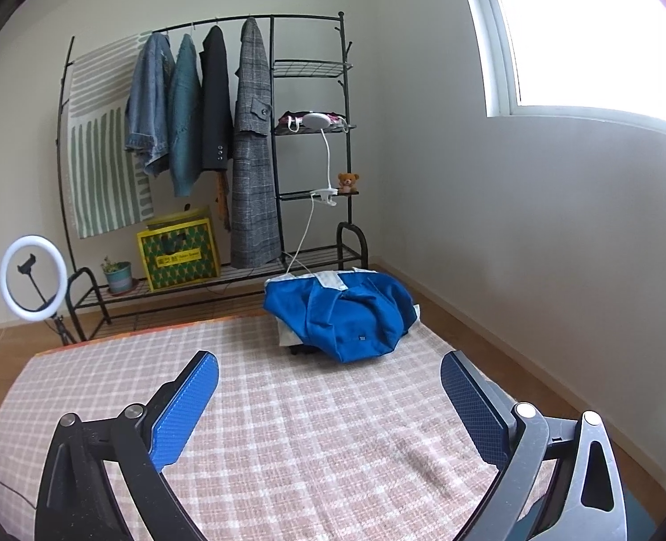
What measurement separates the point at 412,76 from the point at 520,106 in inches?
23.99

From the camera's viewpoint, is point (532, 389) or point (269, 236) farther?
point (269, 236)

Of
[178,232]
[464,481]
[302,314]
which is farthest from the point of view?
[178,232]

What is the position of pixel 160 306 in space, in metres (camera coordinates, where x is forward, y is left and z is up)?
(1.267, 0.940, -0.195)

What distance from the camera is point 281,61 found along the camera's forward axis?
0.82 metres

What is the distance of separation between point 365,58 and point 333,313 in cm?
162.6

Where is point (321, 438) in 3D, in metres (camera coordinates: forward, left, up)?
(0.316, 0.014, -0.225)

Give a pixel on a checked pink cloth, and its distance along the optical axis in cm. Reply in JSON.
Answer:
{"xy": [317, 423], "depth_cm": 34.2}

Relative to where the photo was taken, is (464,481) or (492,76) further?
(492,76)

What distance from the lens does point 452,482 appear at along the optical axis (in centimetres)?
23.7

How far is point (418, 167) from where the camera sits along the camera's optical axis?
124.5cm

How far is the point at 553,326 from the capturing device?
25.70 inches

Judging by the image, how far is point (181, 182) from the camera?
0.76 metres

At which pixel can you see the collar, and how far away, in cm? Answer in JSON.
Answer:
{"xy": [333, 281], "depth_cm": 60.6}

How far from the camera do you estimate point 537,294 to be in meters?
0.72

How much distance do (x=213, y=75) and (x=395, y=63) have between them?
101.4 centimetres

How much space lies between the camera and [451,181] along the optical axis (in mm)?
1042

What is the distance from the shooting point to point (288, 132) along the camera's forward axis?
100.9 cm

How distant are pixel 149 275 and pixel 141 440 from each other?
1131mm

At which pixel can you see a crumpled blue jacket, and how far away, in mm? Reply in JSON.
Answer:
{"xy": [348, 316], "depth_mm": 492}

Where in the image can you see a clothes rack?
[272,97]
